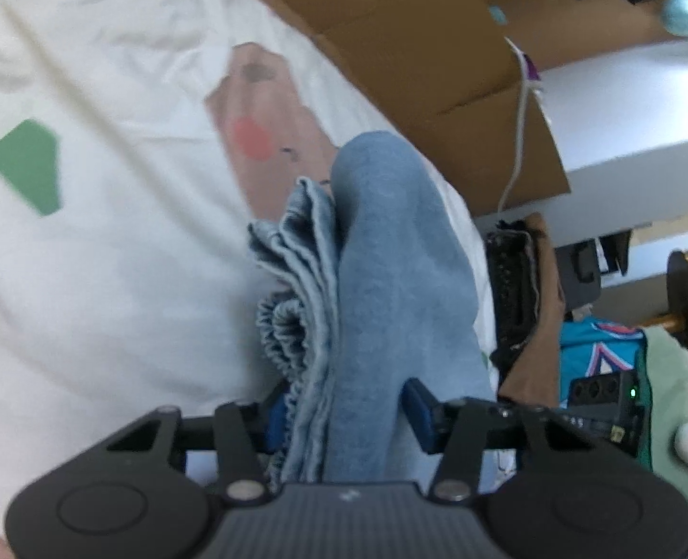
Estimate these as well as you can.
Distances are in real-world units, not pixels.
**Question:** how far the spot at (561, 137) from the spot at (73, 341)
**Answer:** 746 millimetres

**Question:** Given the spot at (561, 137) and the spot at (122, 61), return the one closer to the camera.
**Answer:** the spot at (122, 61)

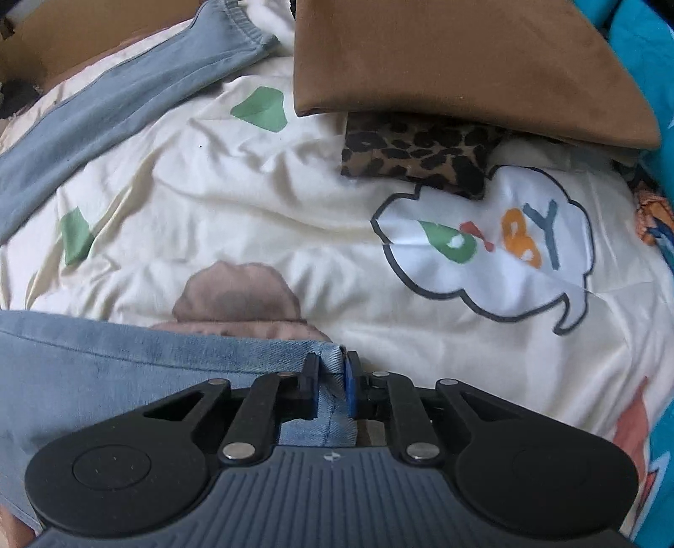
**Question:** how far the spot at (561, 184) from the spot at (147, 474)
**Answer:** 278 millimetres

**Question:** Given the spot at (561, 184) and the spot at (147, 474), return the one closer to the camera.
**Answer:** the spot at (147, 474)

